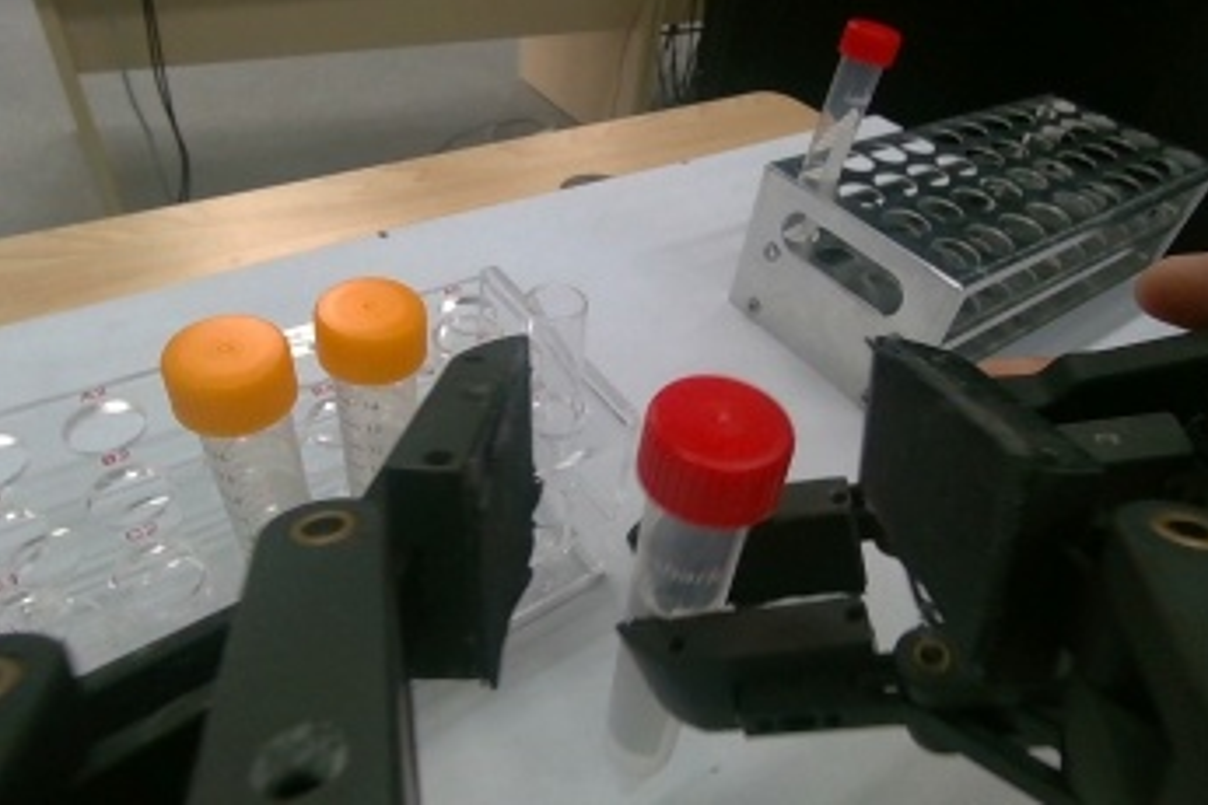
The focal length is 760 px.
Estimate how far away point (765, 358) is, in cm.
34.4
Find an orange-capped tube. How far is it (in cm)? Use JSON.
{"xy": [369, 309], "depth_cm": 14.3}
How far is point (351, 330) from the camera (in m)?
0.139
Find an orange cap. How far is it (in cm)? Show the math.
Location: (229, 376)
Endpoints: (214, 321), (245, 432)
Apparent span = √((245 - 214)² + (432 - 321)²) = 115 px
Actual span ≈ 2.0 cm
Depth = focal length · actual span / apparent span = 760 · 2.0 / 115 = 13.2 cm
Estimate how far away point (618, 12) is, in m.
1.723
